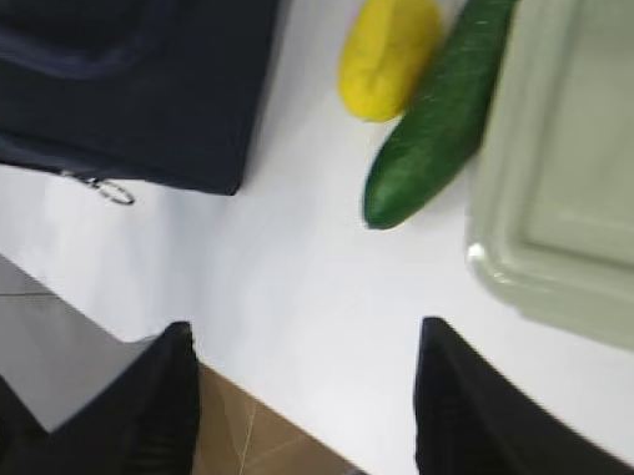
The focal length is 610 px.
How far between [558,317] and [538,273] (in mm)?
16

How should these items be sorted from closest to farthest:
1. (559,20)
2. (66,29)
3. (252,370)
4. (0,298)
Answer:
(559,20) < (66,29) < (252,370) < (0,298)

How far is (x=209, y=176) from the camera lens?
0.392 m

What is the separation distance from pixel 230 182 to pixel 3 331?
48.35 inches

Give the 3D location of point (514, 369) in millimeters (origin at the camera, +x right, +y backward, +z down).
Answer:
(90, -282, 60)

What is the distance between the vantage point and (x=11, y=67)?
28.7 centimetres

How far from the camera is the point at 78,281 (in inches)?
22.30

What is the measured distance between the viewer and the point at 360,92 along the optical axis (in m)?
0.307

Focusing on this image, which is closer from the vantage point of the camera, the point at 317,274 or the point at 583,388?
the point at 583,388

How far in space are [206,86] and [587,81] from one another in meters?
0.225

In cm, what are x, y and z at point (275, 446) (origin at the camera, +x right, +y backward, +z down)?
(-9.8, -144.0, 49.1)

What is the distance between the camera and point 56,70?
295mm

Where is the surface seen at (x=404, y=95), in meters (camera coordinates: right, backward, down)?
(0.044, -0.305, -0.071)

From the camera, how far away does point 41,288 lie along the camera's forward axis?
1.442 metres

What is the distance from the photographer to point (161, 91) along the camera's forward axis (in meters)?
0.345

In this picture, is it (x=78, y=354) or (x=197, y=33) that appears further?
(x=78, y=354)

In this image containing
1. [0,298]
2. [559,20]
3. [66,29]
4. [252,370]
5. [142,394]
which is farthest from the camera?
[0,298]

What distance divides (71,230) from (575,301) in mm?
489

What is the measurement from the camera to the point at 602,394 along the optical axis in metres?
0.256

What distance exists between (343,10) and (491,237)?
19.4cm

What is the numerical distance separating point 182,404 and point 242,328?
0.310m

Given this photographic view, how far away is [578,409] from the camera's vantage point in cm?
26.2
